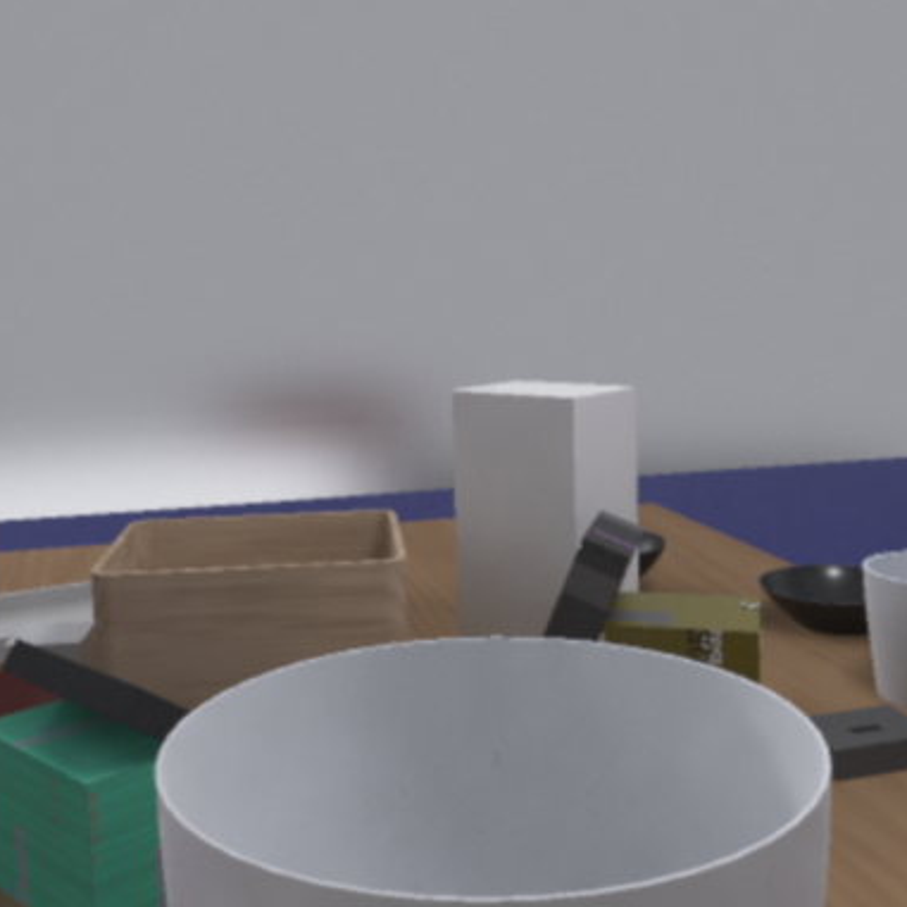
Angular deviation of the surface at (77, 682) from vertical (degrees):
35
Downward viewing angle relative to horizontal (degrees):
8
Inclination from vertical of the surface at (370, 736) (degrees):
4
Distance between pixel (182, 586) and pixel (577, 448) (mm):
245
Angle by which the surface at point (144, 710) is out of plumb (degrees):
1
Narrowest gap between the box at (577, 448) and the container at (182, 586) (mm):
39
